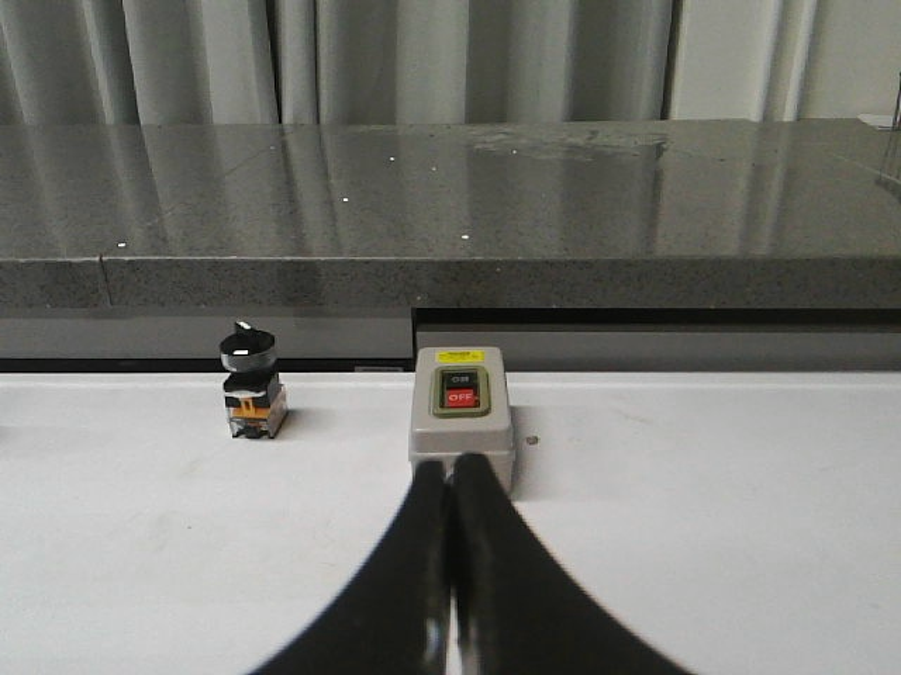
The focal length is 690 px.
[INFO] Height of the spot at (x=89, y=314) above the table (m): 0.048
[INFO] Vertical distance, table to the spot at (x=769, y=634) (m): 0.000
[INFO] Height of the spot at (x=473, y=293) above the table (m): 0.068
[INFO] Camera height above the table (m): 0.259
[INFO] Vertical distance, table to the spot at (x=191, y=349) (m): 0.016
